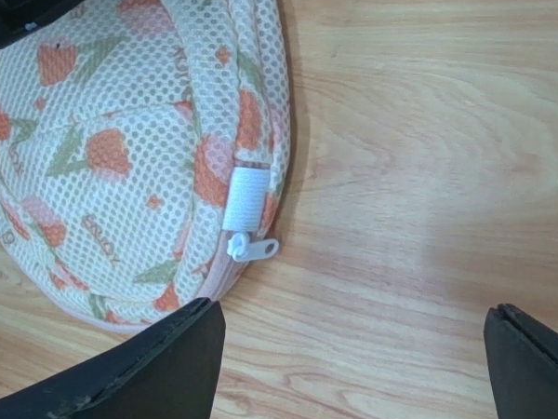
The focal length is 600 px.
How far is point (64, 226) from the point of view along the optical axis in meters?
0.27

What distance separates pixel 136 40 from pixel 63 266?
4.06 inches

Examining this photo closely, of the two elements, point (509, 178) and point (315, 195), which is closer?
point (509, 178)

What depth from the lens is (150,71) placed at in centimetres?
23.7

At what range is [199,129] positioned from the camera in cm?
22.8

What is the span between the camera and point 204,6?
22.1 centimetres

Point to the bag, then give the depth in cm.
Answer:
(128, 155), 24.5 cm

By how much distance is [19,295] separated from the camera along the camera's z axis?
1.073 feet

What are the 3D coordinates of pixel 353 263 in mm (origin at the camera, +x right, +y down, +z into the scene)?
(28, 20, 221)

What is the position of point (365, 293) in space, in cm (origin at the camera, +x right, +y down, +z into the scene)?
(3.2, 3.1, 21.9)

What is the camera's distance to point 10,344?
33.5cm

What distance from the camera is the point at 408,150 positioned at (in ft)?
0.68

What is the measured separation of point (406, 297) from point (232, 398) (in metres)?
0.09

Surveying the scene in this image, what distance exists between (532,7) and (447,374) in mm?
124

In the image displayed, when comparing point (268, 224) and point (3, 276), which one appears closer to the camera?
point (268, 224)

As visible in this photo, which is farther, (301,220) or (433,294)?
(301,220)

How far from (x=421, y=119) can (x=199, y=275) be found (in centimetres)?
10.2

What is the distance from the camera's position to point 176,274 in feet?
0.79
